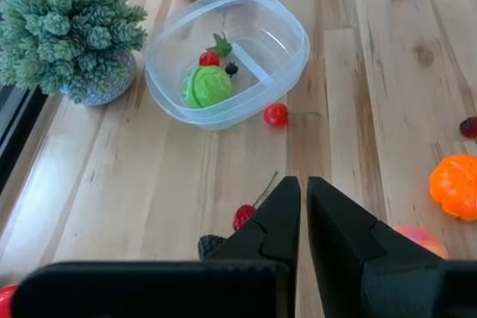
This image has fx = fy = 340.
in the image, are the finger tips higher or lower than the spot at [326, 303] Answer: Higher.
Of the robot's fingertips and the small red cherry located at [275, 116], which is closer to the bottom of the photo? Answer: The robot's fingertips.
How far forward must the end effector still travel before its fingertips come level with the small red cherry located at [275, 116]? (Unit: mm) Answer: 234 mm.
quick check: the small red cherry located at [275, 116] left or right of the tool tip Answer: Left.
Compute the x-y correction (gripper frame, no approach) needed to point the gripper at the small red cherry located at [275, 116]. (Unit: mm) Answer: 13 mm to the left, 44 mm down.
